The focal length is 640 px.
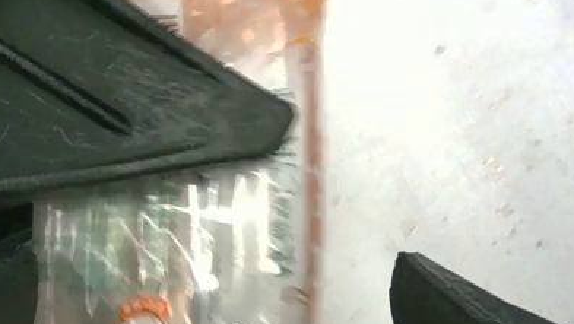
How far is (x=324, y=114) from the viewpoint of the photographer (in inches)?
20.75

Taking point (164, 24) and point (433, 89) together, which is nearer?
point (164, 24)

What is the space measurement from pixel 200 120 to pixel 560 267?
0.424 metres

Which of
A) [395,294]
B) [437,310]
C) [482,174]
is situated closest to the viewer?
[437,310]

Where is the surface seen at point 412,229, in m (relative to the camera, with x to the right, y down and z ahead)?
(0.096, 0.053, 0.504)

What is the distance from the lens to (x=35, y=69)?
0.131m

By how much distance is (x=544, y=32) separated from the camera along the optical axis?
50.9 cm

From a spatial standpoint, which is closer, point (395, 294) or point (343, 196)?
point (395, 294)

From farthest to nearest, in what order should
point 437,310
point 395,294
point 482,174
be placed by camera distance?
point 482,174, point 395,294, point 437,310

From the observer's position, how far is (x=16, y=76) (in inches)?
5.28

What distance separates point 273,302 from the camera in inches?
5.20

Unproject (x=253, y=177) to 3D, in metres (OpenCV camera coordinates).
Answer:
(-0.007, 0.003, 0.135)

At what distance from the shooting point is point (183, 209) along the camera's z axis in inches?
5.16

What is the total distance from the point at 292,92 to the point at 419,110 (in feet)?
1.285

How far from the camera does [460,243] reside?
1.630ft

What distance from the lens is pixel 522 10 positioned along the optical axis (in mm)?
514

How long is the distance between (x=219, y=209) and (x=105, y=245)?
0.025 meters

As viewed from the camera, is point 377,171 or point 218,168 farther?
point 377,171

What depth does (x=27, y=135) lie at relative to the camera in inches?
5.18

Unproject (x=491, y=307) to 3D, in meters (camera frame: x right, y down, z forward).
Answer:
(0.033, 0.024, 0.106)

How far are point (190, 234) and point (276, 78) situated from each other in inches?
1.50

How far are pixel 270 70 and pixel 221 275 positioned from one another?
0.045 m

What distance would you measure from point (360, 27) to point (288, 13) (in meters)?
0.403
